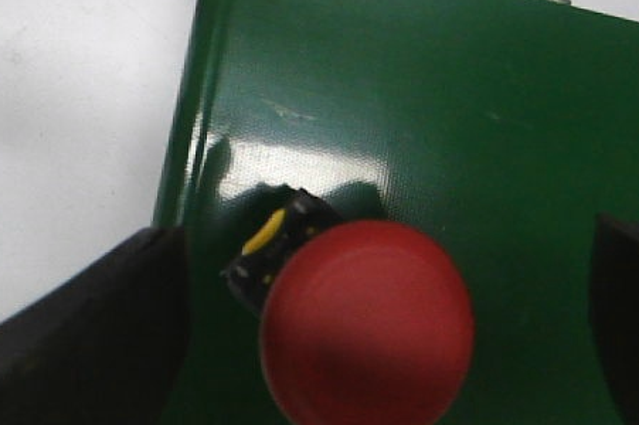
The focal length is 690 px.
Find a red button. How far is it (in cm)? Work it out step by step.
Position in the image: (367, 333)
Endpoints: (273, 398), (432, 239)
Span in pixels = √((432 − 273)² + (398 − 239)²) = 225 px
True span ≈ 4.0 cm
Distance = focal length × true span ÷ span in pixels = 690 × 4.0 ÷ 225 = 12.3 cm
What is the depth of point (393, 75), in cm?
20.1
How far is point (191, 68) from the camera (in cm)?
19.0
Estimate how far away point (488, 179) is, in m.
0.207
